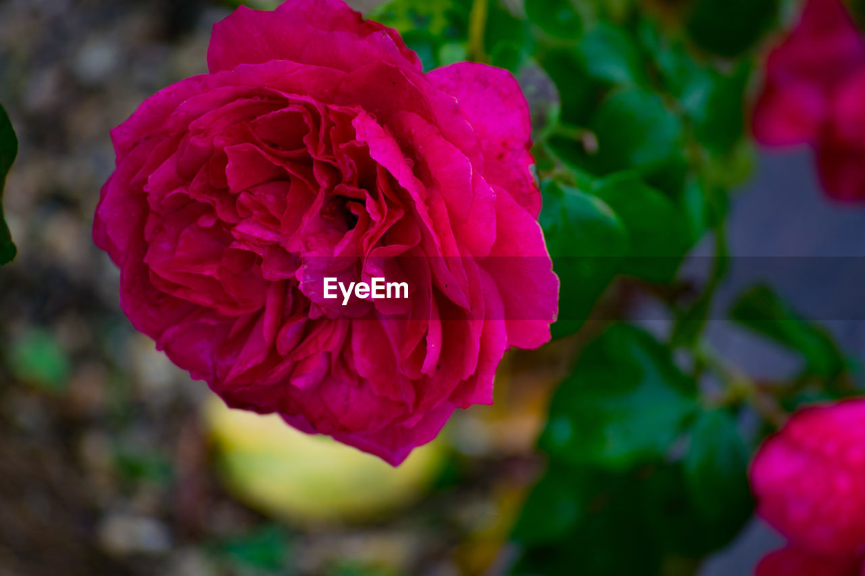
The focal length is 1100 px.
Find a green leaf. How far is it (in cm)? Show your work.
Position in the image: (620, 402)
Edges: (553, 458), (671, 359)
Apparent size = sqrt((671 - 553)^2 + (458 - 359)^2) = 154 px
Physical size ≈ 3.3 cm
Distance = focal length * physical size / apparent size = 1100 * 3.3 / 154 = 23.6 cm
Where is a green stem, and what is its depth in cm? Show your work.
Position in the image: (742, 387)
Edges: (695, 348), (784, 423)
Apparent size = sqrt((784 - 695)^2 + (423 - 348)^2) = 116 px
Physical size ≈ 2.7 cm
Distance = focal length * physical size / apparent size = 1100 * 2.7 / 116 = 25.6 cm
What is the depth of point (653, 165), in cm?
21.3
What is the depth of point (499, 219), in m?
0.161
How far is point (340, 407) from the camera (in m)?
0.172
